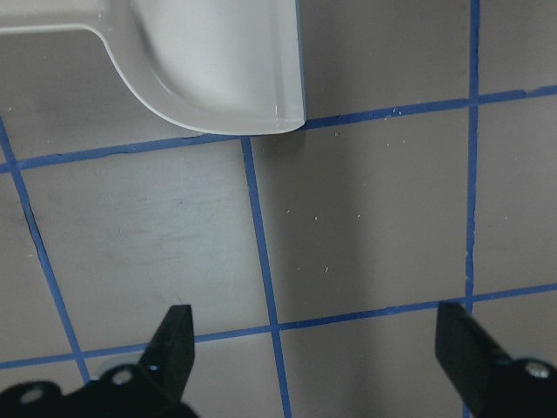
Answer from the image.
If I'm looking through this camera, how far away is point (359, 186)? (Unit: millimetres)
about 442 millimetres
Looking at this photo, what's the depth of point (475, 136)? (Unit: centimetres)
about 43.2 centimetres
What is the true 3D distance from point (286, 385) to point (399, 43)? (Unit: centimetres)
about 42.1 centimetres
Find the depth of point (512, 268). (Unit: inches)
about 19.1 inches
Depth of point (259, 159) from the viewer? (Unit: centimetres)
about 42.6 centimetres
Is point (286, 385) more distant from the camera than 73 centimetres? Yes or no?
no
